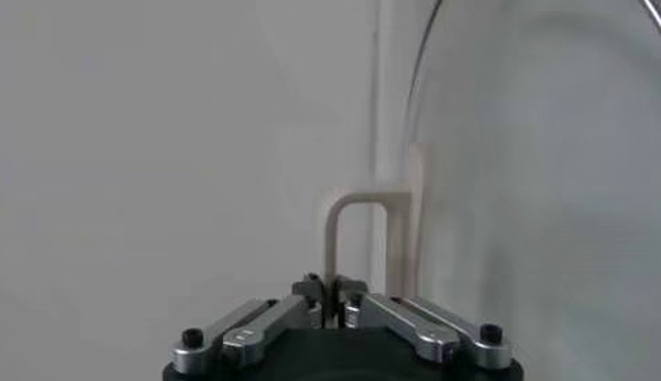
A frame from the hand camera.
From this vantage point, how far off is the spot at <62, 274>? No need to be exact.
576mm.
How far into the scene is the spot at <282, 47>, counting from the camera? No need to be exact.
577mm.
Say the depth of the spot at <283, 65>. No need to be exact.
580mm.
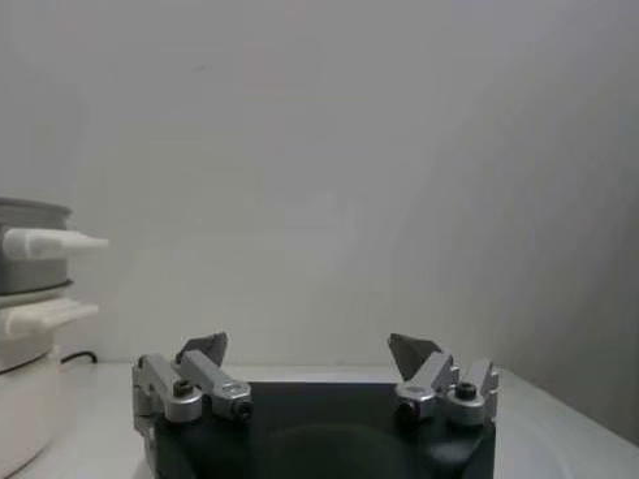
From this vantage point, how far off is the spot at <100, 31>? No need to be exact.
652mm.
How far into the scene is the spot at <132, 443>, counting from the camera? No need to be exact.
382mm.
Say the depth of the spot at <67, 191>. No need to be exact.
656mm.
